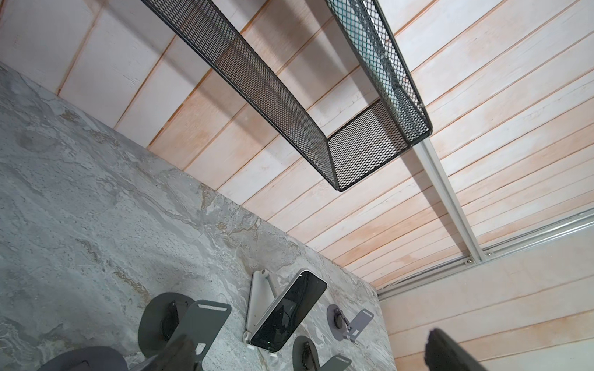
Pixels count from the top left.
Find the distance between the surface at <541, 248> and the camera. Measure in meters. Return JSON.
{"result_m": 0.715}
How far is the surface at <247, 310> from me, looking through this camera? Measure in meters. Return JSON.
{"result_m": 0.434}
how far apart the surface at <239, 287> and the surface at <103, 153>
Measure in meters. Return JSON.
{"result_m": 0.289}
